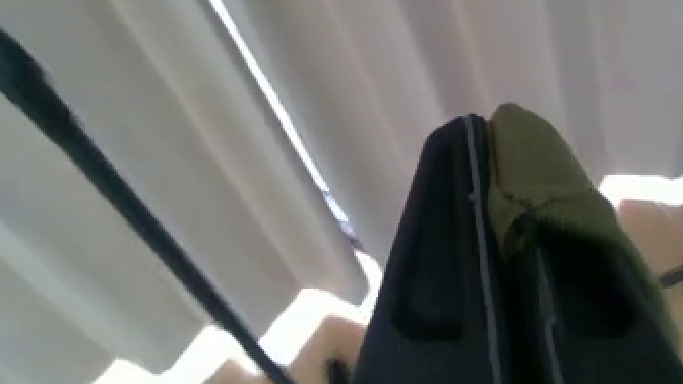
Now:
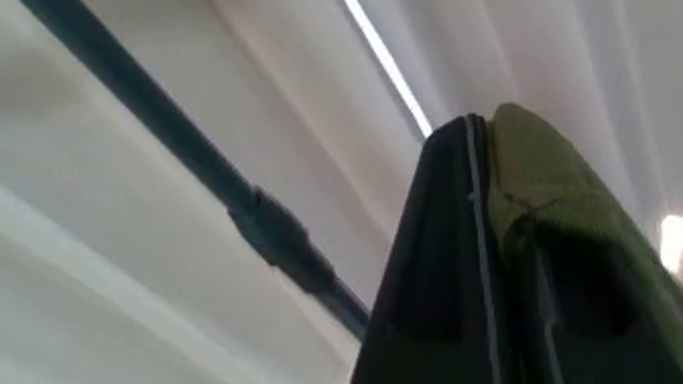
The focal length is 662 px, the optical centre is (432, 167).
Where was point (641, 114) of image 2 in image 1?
[476, 91]
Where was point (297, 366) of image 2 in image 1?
[143, 308]
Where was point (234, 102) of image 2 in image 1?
[65, 13]
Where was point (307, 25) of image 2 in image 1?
out of view
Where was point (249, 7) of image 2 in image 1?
out of view
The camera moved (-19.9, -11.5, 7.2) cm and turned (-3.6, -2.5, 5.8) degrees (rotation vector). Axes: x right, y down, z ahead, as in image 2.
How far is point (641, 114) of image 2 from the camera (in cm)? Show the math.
Match in image 1: (476, 91)
Lens distortion: small
Without the rotation = (476, 91) rotated by (3.6, 2.5, -5.8) degrees = (495, 43)
Disparity in x = 495 - 641 = -146 px
Pixels from centre = 495 - 432 = 63 px
Depth = (focal length * move right - pixels from centre * move ahead) / disparity = (662 * (-19.9) - 63 * 7.2) / (-146) = (-13173.8 - 453.6) / (-146) = -13627.4 / (-146) = 93.3 cm
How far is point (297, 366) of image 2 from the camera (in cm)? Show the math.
Match in image 1: (143, 308)
Lens distortion: small
Without the rotation = (143, 308) rotated by (3.6, 2.5, -5.8) degrees = (193, 289)
Disparity in x = 193 - 297 = -104 px
Pixels from centre = 193 - 432 = -239 px
Depth = (focal length * move right - pixels from centre * move ahead) / disparity = (662 * (-19.9) - (-239) * 7.2) / (-104) = (-13173.8 - (-1720.8)) / (-104) = -11453 / (-104) = 110.1 cm
